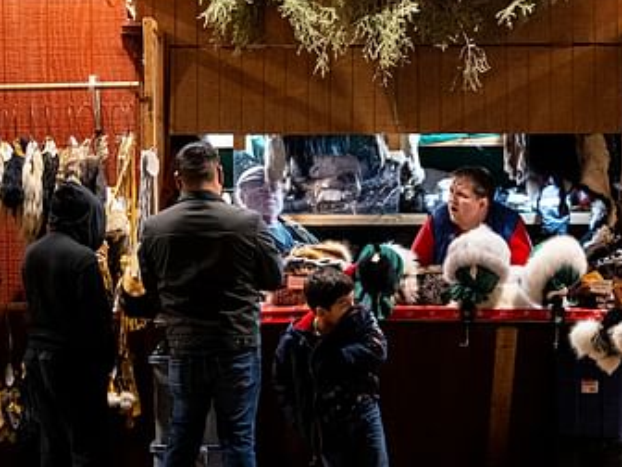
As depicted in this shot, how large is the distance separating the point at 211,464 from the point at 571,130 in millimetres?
2585

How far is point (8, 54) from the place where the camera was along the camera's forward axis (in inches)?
365

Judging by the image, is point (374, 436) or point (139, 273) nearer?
point (374, 436)

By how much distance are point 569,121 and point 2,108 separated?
118 inches

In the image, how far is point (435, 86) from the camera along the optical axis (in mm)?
9126

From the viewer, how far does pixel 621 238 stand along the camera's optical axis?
922 cm

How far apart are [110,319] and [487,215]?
7.52ft

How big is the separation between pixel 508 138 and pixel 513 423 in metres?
1.65

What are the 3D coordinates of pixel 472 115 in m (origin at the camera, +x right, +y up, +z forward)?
(0.85, 0.62, 9.13)

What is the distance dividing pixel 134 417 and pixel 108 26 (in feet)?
6.77

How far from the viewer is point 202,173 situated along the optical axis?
7864 mm

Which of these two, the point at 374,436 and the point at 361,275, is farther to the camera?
the point at 361,275

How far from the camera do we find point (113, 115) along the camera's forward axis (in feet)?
30.3

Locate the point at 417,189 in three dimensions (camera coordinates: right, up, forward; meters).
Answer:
(0.60, 0.24, 9.76)

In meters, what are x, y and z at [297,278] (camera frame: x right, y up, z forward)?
(-0.07, -0.23, 8.79)

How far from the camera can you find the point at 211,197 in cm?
790

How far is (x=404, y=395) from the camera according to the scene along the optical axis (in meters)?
8.74

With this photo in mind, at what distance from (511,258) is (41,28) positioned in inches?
108

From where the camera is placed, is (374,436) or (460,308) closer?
(374,436)

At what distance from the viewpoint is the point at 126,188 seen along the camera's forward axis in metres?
8.96

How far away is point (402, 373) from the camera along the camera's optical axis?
871cm
